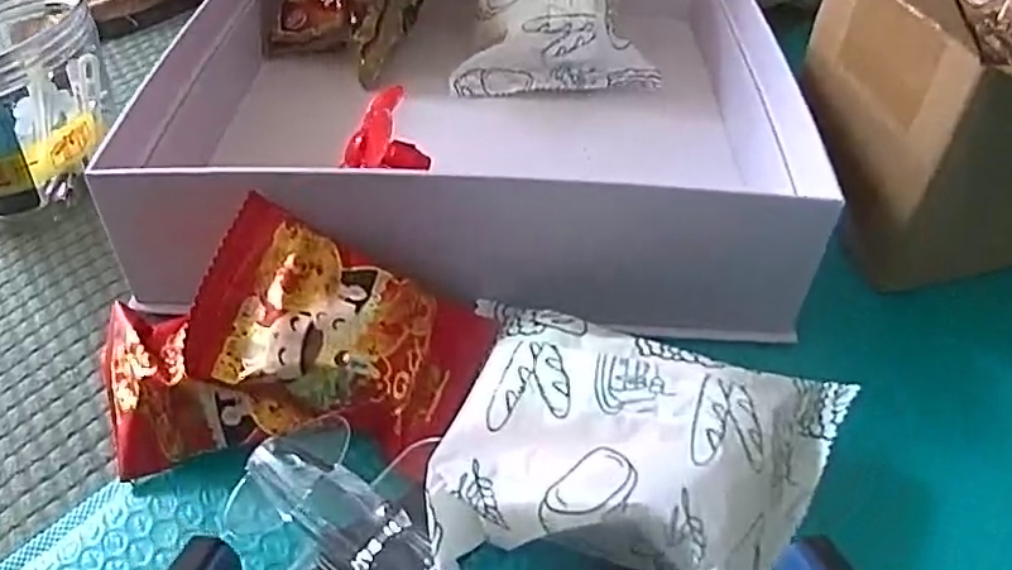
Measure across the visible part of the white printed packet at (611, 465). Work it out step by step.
Actual span ≈ 8.9 cm
Opposite edges: (457, 415), (797, 526)
Span in pixels = √((797 - 457)² + (526 - 415)²) = 358 px
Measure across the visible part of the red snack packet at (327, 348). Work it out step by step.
Actual span ≈ 4.4 cm
Opposite edges: (298, 405), (373, 263)
Span in pixels = √((373 - 298)² + (405 - 263)²) = 161 px
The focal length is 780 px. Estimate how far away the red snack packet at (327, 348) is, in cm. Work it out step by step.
Depth = focal length × actual span / span in pixels = 780 × 4.4 / 161 = 21.3 cm
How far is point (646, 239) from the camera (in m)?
0.215
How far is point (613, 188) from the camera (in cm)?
20.2
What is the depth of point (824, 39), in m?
0.258
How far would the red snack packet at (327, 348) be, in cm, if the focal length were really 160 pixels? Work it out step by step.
Depth = focal length × actual span / span in pixels = 160 × 4.4 / 161 = 4.4 cm
